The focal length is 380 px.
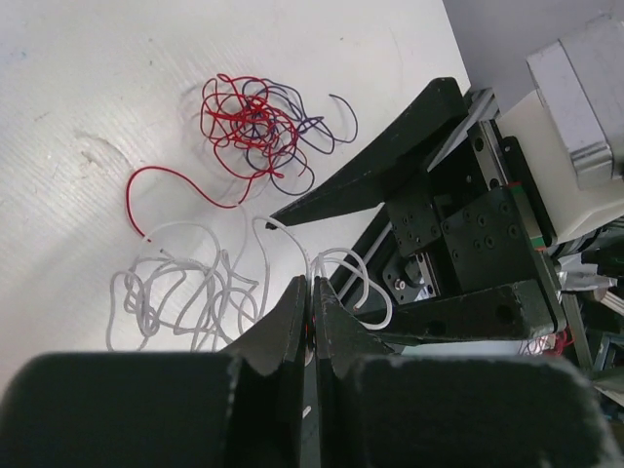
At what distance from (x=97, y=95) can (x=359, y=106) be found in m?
0.269

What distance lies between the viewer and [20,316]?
0.786ft

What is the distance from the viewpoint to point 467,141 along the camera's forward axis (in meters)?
0.190

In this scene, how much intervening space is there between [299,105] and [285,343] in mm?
334

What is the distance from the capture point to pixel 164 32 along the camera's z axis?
0.945ft

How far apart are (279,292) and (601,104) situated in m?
0.305

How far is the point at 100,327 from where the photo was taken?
0.271 meters

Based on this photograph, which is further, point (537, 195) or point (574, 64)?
point (537, 195)

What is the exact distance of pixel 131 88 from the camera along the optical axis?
0.275 metres

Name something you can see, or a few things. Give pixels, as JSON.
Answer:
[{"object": "white cable", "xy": [180, 284]}]

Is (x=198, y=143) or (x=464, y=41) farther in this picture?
(x=464, y=41)

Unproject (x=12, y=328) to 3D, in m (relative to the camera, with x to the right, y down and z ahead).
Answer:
(-0.189, 0.055, 0.237)

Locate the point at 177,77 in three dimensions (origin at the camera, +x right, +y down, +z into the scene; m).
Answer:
(-0.107, -0.127, 0.297)

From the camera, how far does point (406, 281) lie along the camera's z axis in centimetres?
49.9

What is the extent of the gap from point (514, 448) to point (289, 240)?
1.157 ft

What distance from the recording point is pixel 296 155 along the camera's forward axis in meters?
0.379

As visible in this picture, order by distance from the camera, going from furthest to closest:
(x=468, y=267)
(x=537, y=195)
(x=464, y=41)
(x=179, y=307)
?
(x=464, y=41), (x=179, y=307), (x=468, y=267), (x=537, y=195)

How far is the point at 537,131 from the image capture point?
0.505 ft
